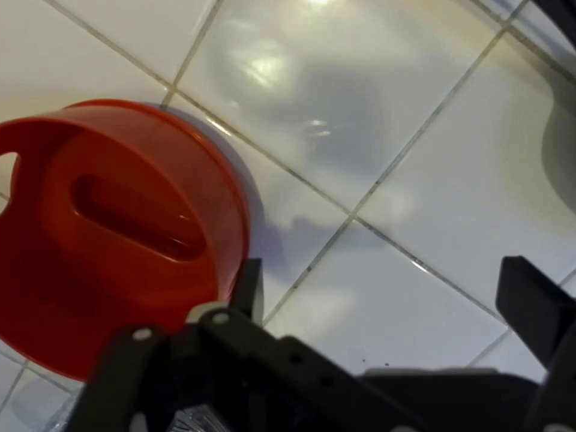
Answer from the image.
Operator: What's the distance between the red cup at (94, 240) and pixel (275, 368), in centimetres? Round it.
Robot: approximately 19 cm
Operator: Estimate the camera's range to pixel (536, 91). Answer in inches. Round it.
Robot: approximately 8 in
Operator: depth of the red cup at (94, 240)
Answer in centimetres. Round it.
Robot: approximately 24 cm
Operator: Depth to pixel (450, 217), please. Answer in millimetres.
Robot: approximately 223 mm
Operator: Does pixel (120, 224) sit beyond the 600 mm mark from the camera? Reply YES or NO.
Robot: NO
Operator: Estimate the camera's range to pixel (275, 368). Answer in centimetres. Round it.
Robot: approximately 9 cm
